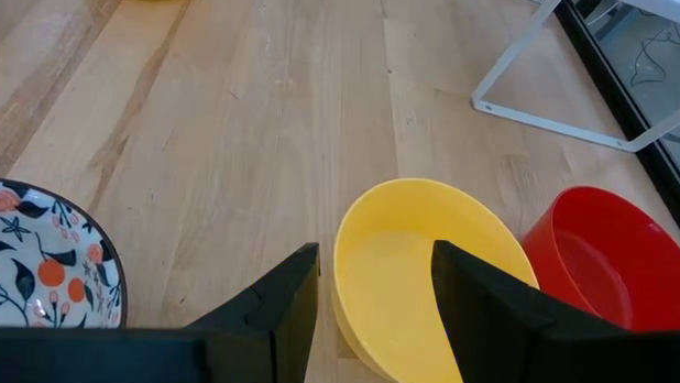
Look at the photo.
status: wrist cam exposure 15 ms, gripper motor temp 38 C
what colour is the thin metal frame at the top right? The thin metal frame is white.
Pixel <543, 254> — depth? 22.8 cm
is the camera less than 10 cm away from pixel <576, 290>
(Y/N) N
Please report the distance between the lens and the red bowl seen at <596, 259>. 28.7 cm
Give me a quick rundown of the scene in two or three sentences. A wooden tabletop holds a yellow bowl, a red bowl and a patterned plate or bowl at the left edge. Two black gripper fingers reach in from the bottom, with the yellow bowl's rim between them. A white metal frame and a black-edged object are at the upper right.
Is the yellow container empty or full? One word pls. Empty
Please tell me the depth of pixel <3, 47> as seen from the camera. 23.2 cm
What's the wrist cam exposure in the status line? The wrist cam exposure is 15 ms.
